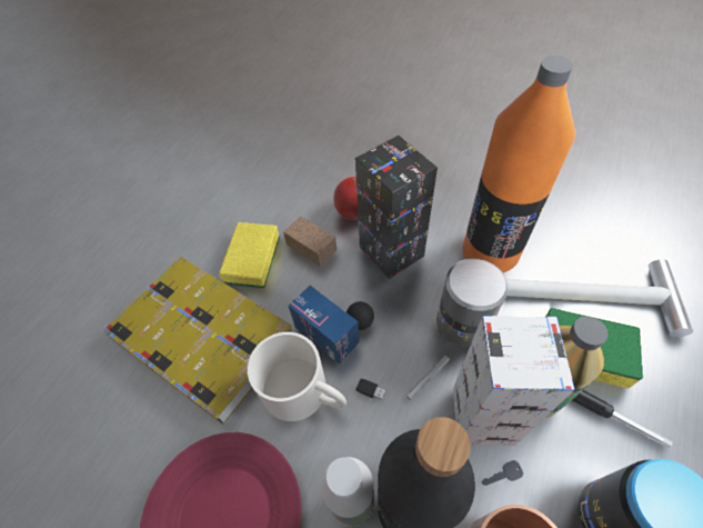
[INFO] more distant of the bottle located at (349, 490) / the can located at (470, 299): can
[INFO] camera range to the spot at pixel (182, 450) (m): 0.556
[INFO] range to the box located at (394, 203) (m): 0.548
